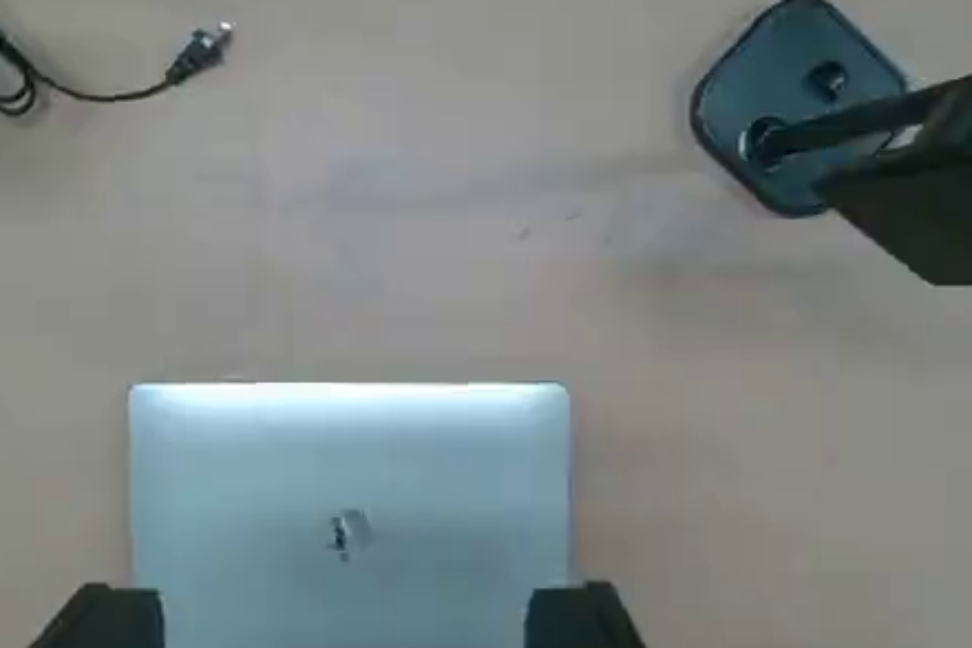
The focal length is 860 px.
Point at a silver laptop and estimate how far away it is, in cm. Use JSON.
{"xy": [332, 531], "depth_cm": 59.7}
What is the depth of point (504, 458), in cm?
59.4
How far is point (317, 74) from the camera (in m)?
0.584
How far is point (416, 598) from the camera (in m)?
0.601
